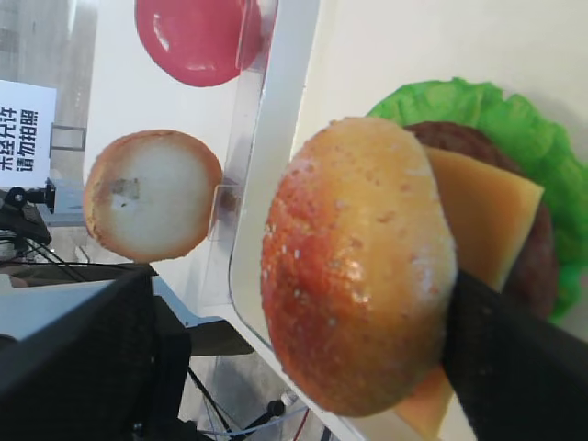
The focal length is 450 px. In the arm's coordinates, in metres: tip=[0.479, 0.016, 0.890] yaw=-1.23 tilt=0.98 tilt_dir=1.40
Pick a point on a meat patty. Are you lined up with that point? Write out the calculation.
Meat patty: at (531, 282)
Going straight down, the gripper lands at: (294, 298)
Error right in the picture ~ 0.037 m
Error up in the picture ~ 0.004 m
Picture right, in the arm's axes = (cos(yaw), sin(yaw)) = (cos(-1.23), sin(-1.23)) = (0.334, -0.942)
Picture up, in the arm's axes = (-sin(yaw), cos(yaw)) = (0.942, 0.334)
Move = error right * picture right + error up * picture up = 0.037 * (0.334, -0.942) + 0.004 * (0.942, 0.334) = (0.016, -0.034) m
New position = tip + move = (0.479, 0.016) + (0.016, -0.034) = (0.495, -0.018) m
Length of the move = sqrt(0.016**2 + (-0.034)**2) = 0.038 m
Lined up (within 0.02 m)? 0.038 >= 0.02, so no
